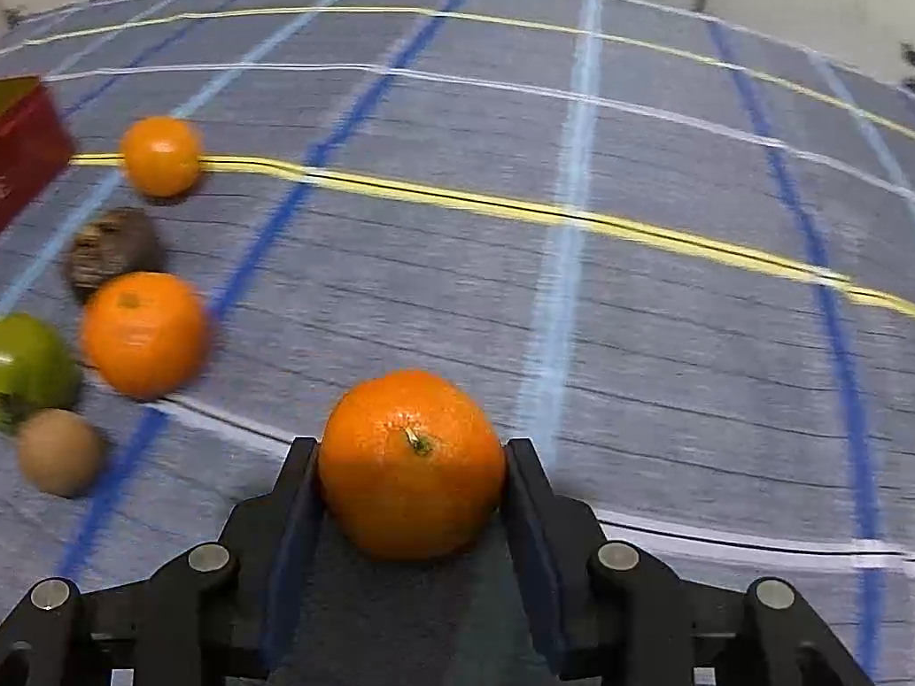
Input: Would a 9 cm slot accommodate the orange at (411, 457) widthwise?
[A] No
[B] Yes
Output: [B]
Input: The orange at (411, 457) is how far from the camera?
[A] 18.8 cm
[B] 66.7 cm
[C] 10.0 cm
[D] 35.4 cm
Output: [C]
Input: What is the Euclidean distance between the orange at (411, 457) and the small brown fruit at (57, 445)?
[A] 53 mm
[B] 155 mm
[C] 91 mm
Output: [C]
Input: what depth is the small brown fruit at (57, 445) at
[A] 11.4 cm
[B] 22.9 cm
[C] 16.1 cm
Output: [A]
